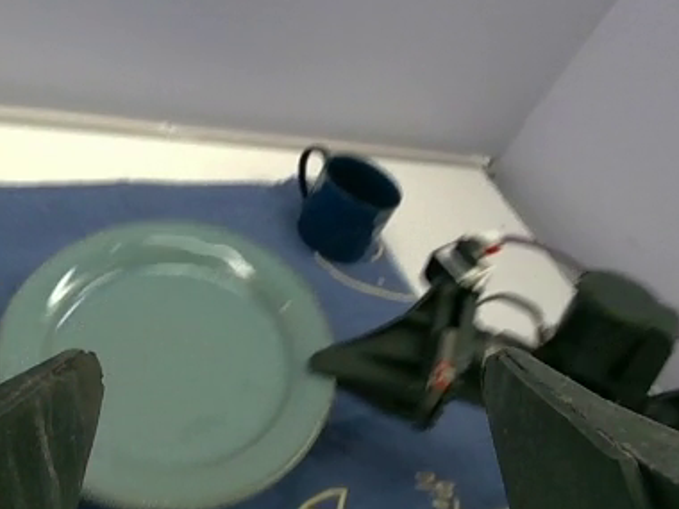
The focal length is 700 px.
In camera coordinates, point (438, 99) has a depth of 97.4 centimeters.
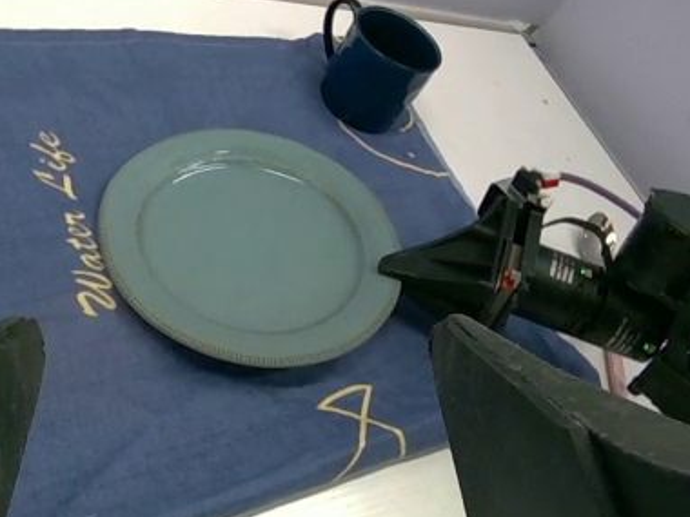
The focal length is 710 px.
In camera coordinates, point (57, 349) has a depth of 40.7 centimeters.
